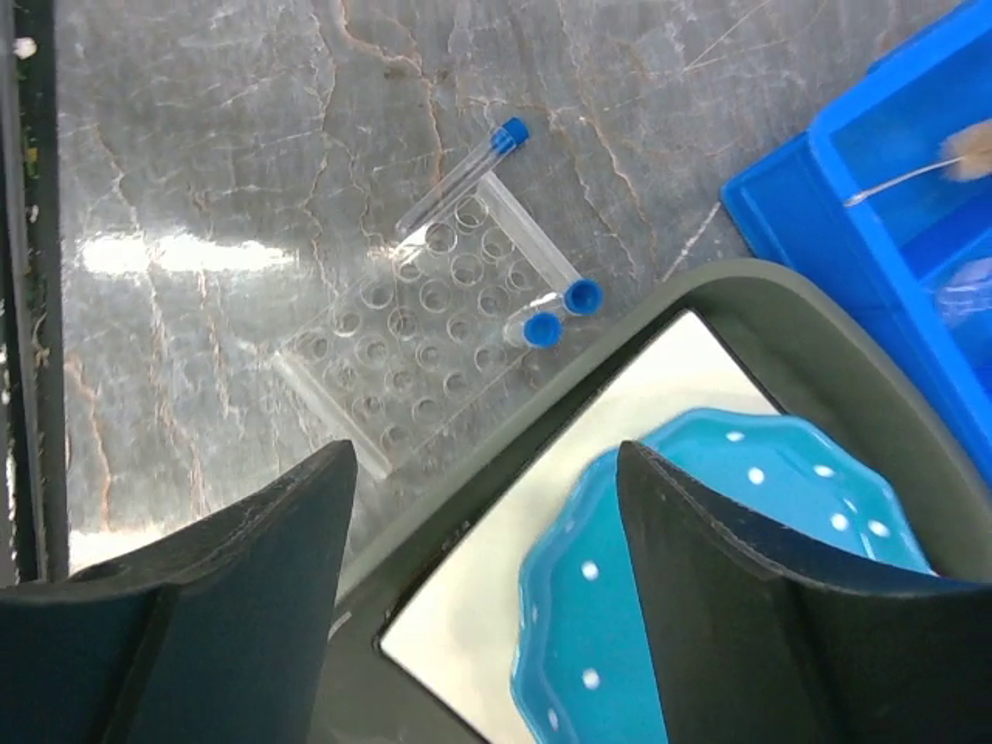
Is the blue cap seen at x=583, y=298 within a radius of 2.5in around the gripper fingertips? (yes/no)
No.
Is the blue bin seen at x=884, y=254 within a radius of 3in around the gripper fingertips? (yes/no)
No.
